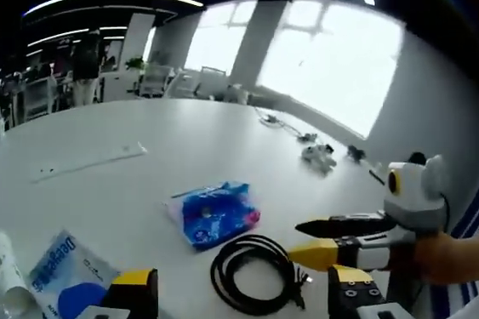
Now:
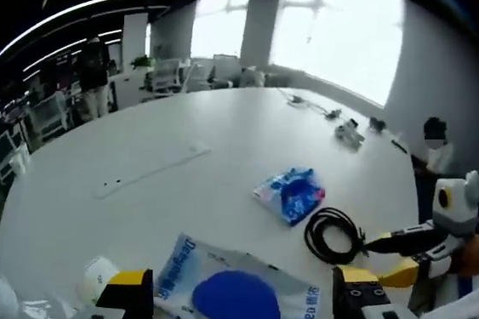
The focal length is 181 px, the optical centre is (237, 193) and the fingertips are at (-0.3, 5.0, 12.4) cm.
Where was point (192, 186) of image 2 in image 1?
[108, 186]
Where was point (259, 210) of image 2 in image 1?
[166, 226]
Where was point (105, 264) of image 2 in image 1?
[4, 240]
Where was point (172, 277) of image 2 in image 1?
[48, 272]
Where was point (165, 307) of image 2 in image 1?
[38, 300]
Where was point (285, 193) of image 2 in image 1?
[198, 208]
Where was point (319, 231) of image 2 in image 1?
[234, 265]
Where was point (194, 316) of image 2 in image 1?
out of view
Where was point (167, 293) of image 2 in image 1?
[41, 287]
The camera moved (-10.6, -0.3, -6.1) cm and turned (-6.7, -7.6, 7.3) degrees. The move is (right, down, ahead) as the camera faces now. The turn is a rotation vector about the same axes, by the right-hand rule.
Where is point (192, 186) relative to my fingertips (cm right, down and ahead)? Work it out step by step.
Match in image 1: (108, 186)
Lens distortion: too large to triangulate
Depth by eye ≈ 34.3 cm
Right of the camera = (x − centre x) × depth ÷ focal length = (192 − 237) × 34.3 ÷ 181 = -8.5 cm
Down from the camera = (y − centre y) × depth ÷ focal length = (186 − 193) × 34.3 ÷ 181 = -1.3 cm
From the fingertips = (right, down, depth) − fingertips = (-8.5, -1.3, 34.3) − (-0.3, 5.0, 12.4) = (-8.2, -6.3, 21.9) cm
Would closing now pinch that exact spot? no
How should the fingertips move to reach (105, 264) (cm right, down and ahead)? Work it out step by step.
Match in image 1: (4, 240)
Lens distortion: too large to triangulate
Depth by eye ≈ 15.8 cm
Right of the camera ≈ -15.4 cm
Down from the camera ≈ 8.3 cm
From the fingertips = (right, down, depth) − fingertips = (-15.4, 8.3, 15.8) − (-0.3, 5.0, 12.4) = (-15.1, 3.3, 3.4) cm
Would closing now pinch that exact spot? no
